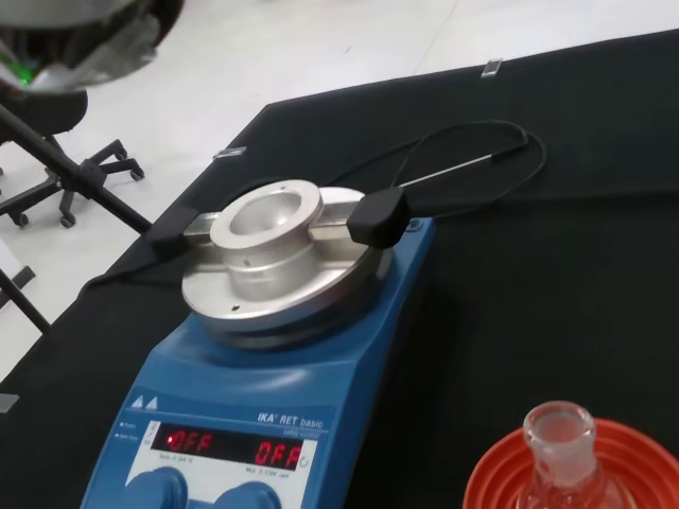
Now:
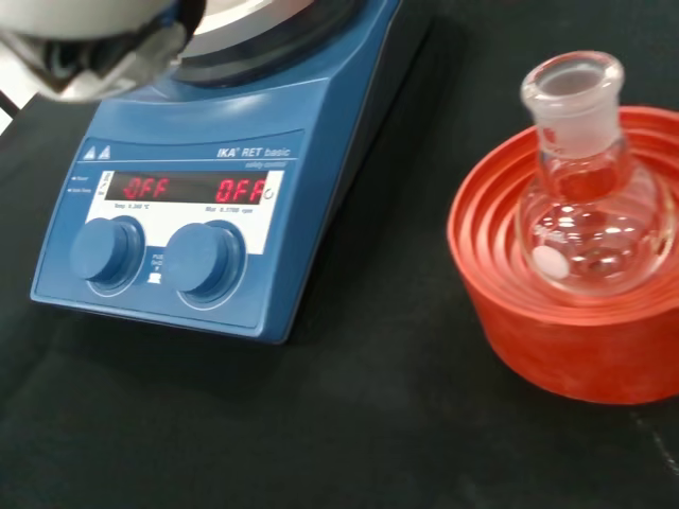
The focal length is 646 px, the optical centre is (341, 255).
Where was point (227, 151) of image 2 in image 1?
[266, 416]
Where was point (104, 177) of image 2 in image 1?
[151, 427]
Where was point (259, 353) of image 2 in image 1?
out of view
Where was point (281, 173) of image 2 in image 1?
[315, 443]
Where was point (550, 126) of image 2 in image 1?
[544, 461]
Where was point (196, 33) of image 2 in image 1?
[244, 317]
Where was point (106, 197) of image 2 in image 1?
[152, 447]
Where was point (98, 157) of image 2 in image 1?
[145, 406]
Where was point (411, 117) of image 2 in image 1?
[414, 379]
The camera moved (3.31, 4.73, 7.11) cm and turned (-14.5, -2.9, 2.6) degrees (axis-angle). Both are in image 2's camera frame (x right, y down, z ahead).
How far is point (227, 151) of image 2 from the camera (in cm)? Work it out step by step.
Match in image 1: (266, 416)
Lens distortion: small
Without the rotation = (266, 416) rotated by (14.5, 2.9, -2.6) degrees = (304, 251)
Disparity in y = 251 - 151 = 100 px
Pixels from centre = 251 - 255 = -4 px
Depth = (focal length * move down - pixels from centre * move ahead) / disparity = (646 * 4.73 - (-4) * 7.11) / 100 = (3055.58 - (-28.44)) / 100 = 3084.02 / 100 = 30.8 cm
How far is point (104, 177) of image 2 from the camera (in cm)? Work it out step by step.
Match in image 1: (151, 427)
Lens distortion: small
Without the rotation = (151, 427) rotated by (14.5, 2.9, -2.6) degrees = (196, 266)
Disparity in x = 196 - 104 = 92 px
Pixels from centre = 196 - 341 = -145 px
Depth = (focal length * move right - pixels from centre * move ahead) / disparity = (646 * 3.31 - (-145) * 7.11) / 92 = (2138.26 - (-1030.95)) / 92 = 3169.21 / 92 = 34.4 cm
